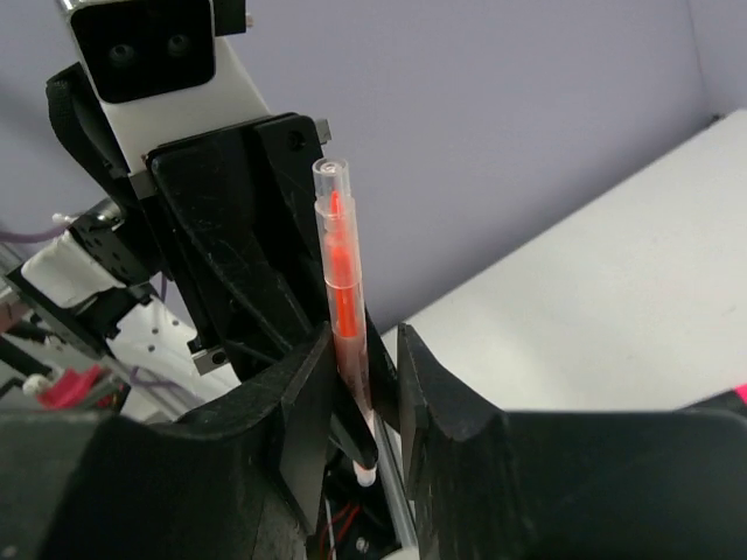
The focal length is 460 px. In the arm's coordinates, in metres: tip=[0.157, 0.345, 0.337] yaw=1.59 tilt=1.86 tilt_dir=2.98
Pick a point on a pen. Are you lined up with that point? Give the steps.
Pen: at (335, 204)
Spot straight below the gripper: (377, 350)
Gap right in the image ≈ 0.021 m, after correcting for the viewing angle (in raw pixels, the point is left of the landing spot)
Gap up in the image ≈ -0.016 m, after correcting for the viewing angle (in raw pixels, the point is above the landing spot)
Image right, in the arm's axes = (cos(yaw), sin(yaw)) = (cos(1.59), sin(1.59)) = (-0.019, 1.000)
Image up, in the arm's axes = (-sin(yaw), cos(yaw)) = (-1.000, -0.019)
Move = gap right × image right + gap up × image up = 0.021 × (-0.019, 1.000) + (-0.016) × (-1.000, -0.019) = (0.016, 0.021) m
Goal = tip + move = (0.157, 0.345) + (0.016, 0.021) = (0.173, 0.366) m
Length of the move = √(0.016² + 0.021²) = 0.026 m
Lined up (within 0.02 m)? 0.026 ≥ 0.02, so no
